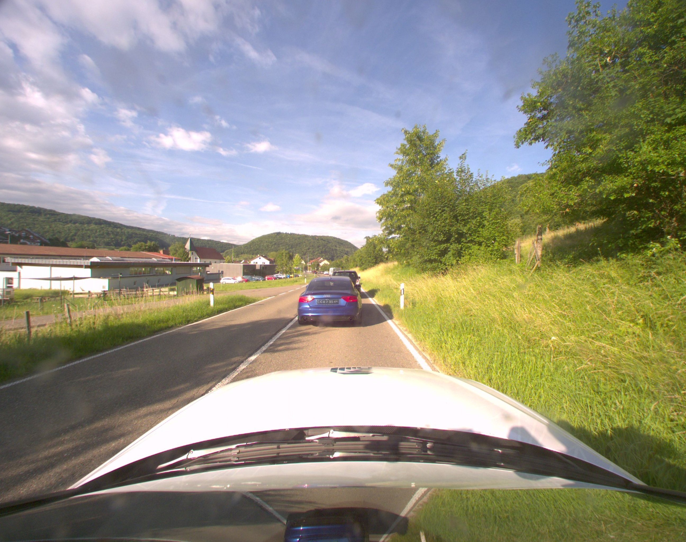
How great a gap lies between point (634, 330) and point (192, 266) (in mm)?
77371

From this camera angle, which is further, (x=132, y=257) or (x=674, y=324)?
(x=132, y=257)

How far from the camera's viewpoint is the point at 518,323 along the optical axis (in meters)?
5.19

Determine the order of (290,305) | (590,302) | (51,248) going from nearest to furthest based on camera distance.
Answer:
(590,302) → (290,305) → (51,248)

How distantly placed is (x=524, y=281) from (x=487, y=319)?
2.03 m

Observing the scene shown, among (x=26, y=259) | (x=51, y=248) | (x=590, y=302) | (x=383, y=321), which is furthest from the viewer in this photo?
(x=51, y=248)

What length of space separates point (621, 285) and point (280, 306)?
10.7m

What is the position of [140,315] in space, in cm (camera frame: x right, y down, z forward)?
(-687, 149, 852)

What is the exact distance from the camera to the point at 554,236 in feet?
51.9

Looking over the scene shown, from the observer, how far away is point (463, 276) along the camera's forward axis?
34.2ft

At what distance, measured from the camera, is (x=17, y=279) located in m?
42.7

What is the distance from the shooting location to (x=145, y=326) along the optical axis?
672 cm

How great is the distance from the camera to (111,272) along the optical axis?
45.3m

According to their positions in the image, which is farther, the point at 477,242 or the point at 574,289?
the point at 477,242

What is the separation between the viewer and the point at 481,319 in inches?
240

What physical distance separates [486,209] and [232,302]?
1615cm

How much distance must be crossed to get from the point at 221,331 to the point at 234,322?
48.2 inches

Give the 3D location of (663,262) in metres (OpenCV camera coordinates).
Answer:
(6.30, -0.14, 5.13)

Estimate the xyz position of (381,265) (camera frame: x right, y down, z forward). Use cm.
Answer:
(656, -82, 4950)

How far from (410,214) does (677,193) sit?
16907mm

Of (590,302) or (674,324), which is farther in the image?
(590,302)

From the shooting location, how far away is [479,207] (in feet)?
50.0

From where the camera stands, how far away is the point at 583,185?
5.46m
